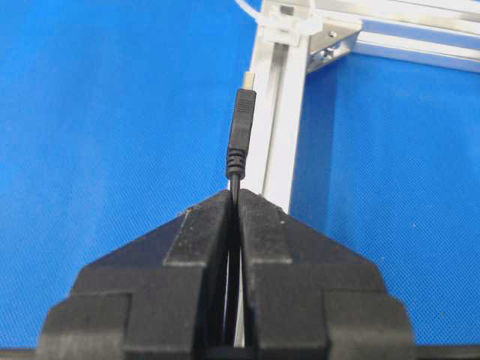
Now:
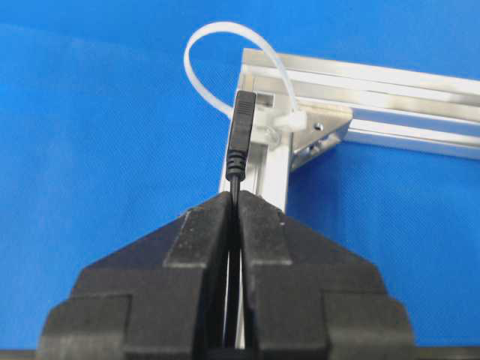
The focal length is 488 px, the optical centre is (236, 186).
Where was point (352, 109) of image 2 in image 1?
[362, 21]
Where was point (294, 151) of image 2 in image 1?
[311, 52]
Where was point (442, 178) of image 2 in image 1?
[439, 87]
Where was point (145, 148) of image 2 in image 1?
[181, 56]
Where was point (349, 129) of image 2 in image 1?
[358, 40]
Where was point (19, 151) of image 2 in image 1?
[73, 55]
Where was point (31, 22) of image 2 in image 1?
out of view
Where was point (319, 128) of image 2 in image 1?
[332, 36]
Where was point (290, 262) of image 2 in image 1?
on the gripper
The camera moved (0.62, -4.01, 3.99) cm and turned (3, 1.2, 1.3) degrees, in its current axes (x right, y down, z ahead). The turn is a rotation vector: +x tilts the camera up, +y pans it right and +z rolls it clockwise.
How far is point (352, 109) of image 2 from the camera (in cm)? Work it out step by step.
Match in image 1: (362, 21)
Lens distortion: small
Corrected for the turn = (362, 21) rotated by (-3, -1.2, -1.3) degrees = (346, 47)
Disparity in y = 47 - 109 = -62 px
Pixels from centre = 47 - 186 = -139 px
Depth = (focal length * move down - pixels from centre * move ahead) / disparity = (488 * (-4.01) - (-139) * 3.99) / (-62) = (-1956.88 - (-554.61)) / (-62) = -1402.27 / (-62) = 22.6 cm
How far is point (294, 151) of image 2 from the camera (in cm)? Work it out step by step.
Match in image 1: (311, 52)
Lens distortion: small
Corrected for the turn = (311, 52) rotated by (-3, -1.2, -1.3) degrees = (297, 78)
Disparity in y = 78 - 151 = -73 px
Pixels from centre = 78 - 186 = -108 px
Depth = (focal length * move down - pixels from centre * move ahead) / disparity = (488 * (-4.01) - (-108) * 3.99) / (-73) = (-1956.88 - (-430.92)) / (-73) = -1525.96 / (-73) = 20.9 cm
